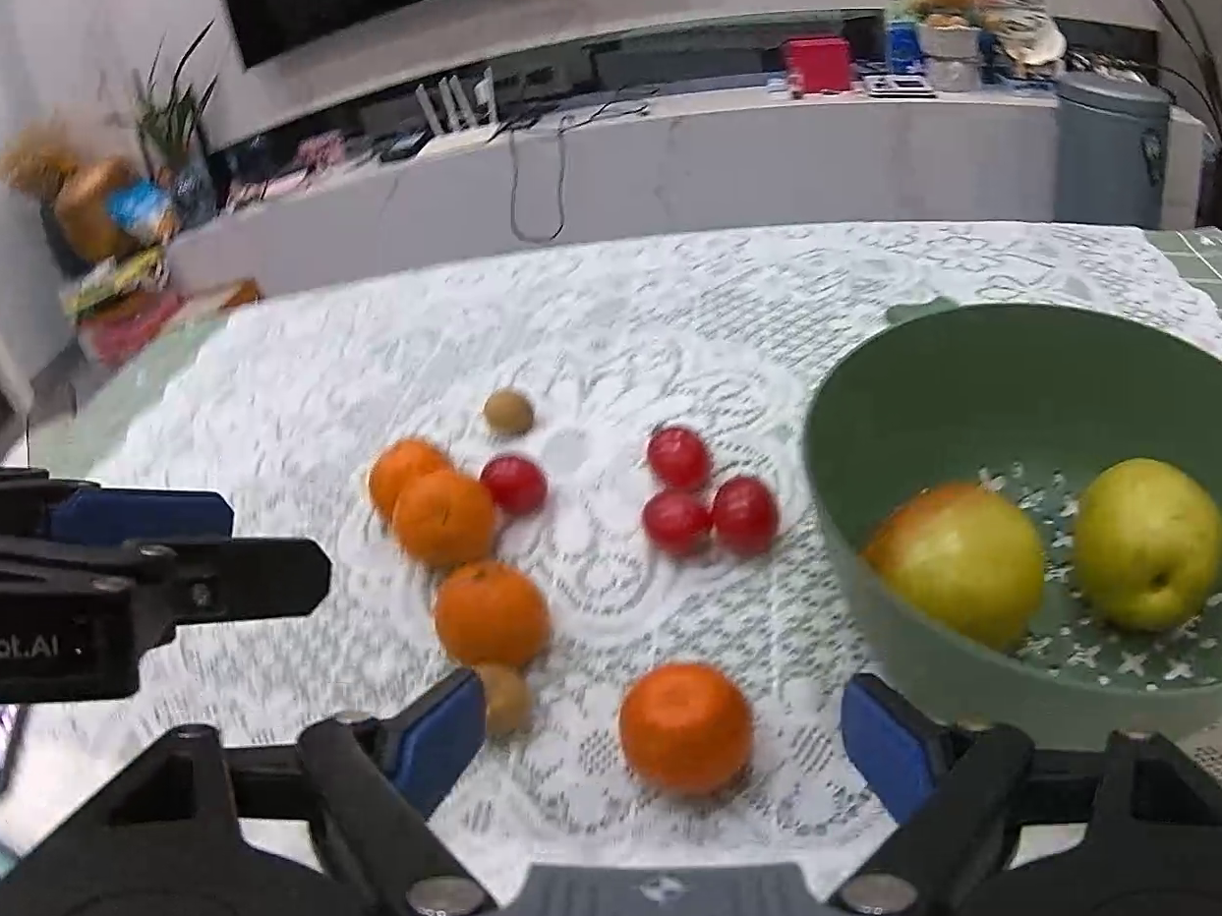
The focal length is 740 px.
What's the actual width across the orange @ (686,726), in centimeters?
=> Approx. 4.3cm
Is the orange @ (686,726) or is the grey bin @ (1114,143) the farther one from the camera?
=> The grey bin
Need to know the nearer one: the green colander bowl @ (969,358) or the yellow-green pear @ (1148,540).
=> The yellow-green pear
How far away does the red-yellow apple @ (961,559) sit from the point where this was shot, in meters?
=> Approx. 0.221m
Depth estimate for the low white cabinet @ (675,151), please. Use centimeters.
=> Approx. 149.0cm
